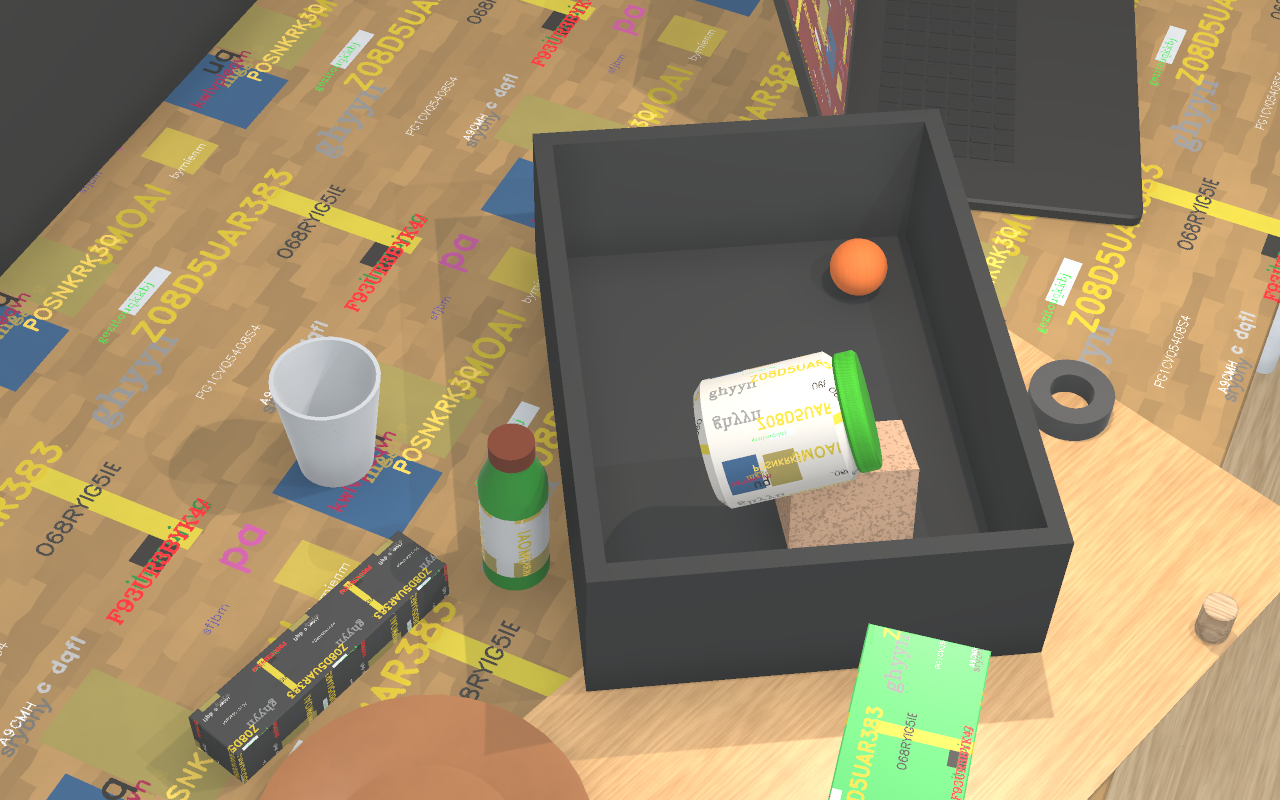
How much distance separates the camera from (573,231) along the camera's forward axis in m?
1.552

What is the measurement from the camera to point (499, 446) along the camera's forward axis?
1.291m

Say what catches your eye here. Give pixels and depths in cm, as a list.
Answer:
- jar (786,428): 127.5 cm
- cup (327,392): 143.6 cm

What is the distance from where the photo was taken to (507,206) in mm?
1616

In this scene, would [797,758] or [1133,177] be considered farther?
[1133,177]

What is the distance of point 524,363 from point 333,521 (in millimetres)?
194

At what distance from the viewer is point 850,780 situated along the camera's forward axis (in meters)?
1.016

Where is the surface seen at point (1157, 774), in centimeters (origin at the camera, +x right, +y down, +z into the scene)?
(51.6, 37.4, 205.4)

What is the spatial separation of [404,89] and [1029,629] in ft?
2.330

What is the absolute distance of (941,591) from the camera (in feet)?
4.210

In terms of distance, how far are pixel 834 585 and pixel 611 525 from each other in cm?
20.1

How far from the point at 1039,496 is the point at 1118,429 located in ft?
0.719

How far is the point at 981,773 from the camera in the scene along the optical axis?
1291 millimetres

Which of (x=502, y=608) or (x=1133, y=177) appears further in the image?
(x=1133, y=177)

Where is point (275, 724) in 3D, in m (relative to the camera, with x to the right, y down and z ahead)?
(-0.225, 0.200, 1.270)

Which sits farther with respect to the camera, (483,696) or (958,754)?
(483,696)

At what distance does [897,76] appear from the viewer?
170.8 centimetres

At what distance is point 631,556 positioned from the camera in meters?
1.391
